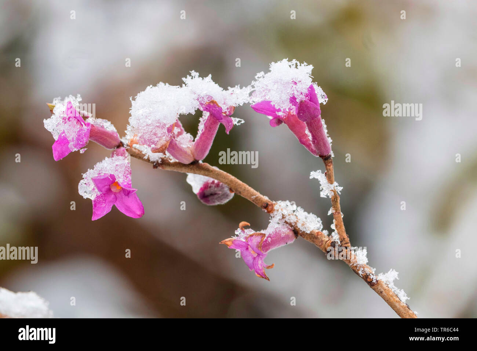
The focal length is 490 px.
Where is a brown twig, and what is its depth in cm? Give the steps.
Pixel: (306, 236)
Edge pixels: (130, 147), (416, 317)
Apparent size = sqrt((416 - 130)**2 + (317 - 147)**2) = 333 px
Real size ~ 6.8 cm
Depth = focal length * real size / apparent size = 490 * 6.8 / 333 = 10.0 cm
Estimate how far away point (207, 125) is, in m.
0.107
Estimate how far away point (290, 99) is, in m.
0.094
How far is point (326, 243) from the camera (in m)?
0.099
